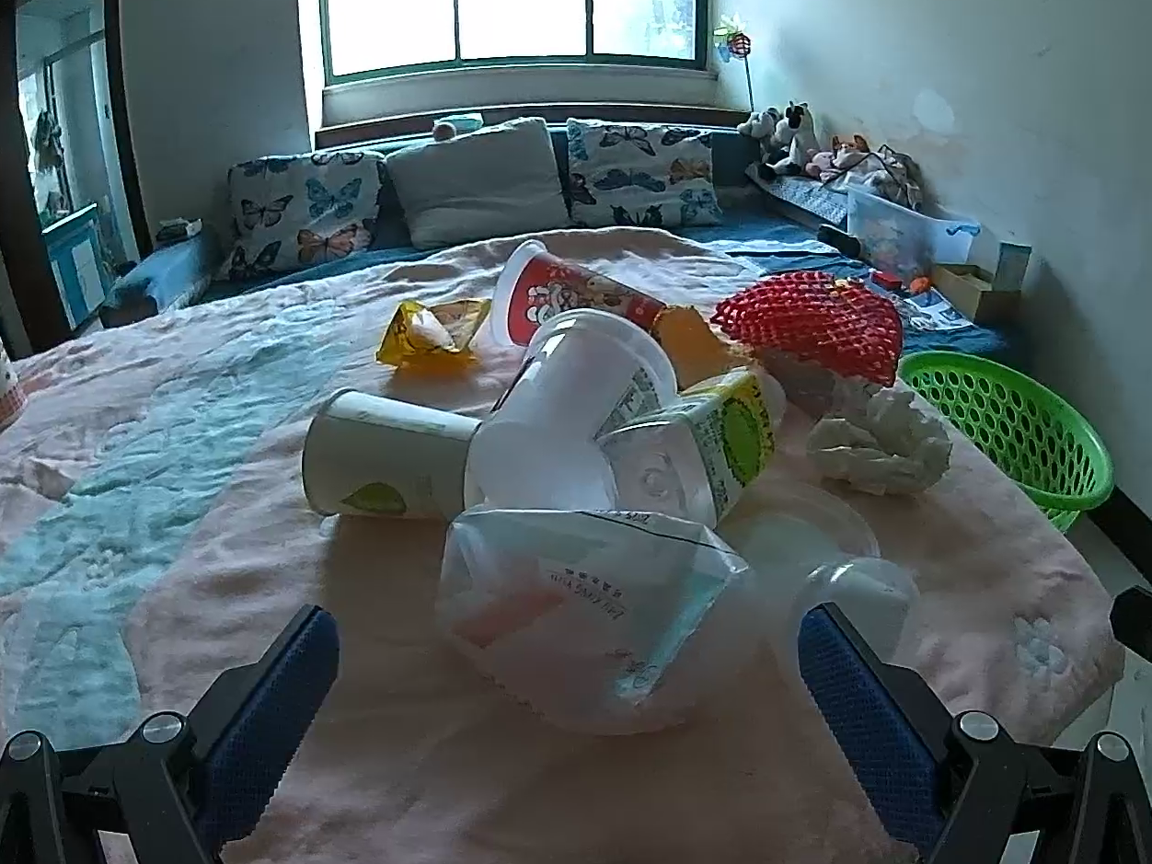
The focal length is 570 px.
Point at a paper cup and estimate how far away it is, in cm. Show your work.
Position in the image: (378, 457)
Edge pixels: (377, 515), (397, 400)
Size in the image = √((397 − 377)² + (515 − 400)²) = 117 px
Real size ≈ 6.0 cm
Depth = focal length × real size ÷ size in the image = 570 × 6.0 ÷ 117 = 29.2 cm
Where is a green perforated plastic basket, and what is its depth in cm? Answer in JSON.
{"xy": [1042, 444], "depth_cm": 48.4}
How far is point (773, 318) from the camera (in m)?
0.363
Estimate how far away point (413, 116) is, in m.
2.063
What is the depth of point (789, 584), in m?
0.257
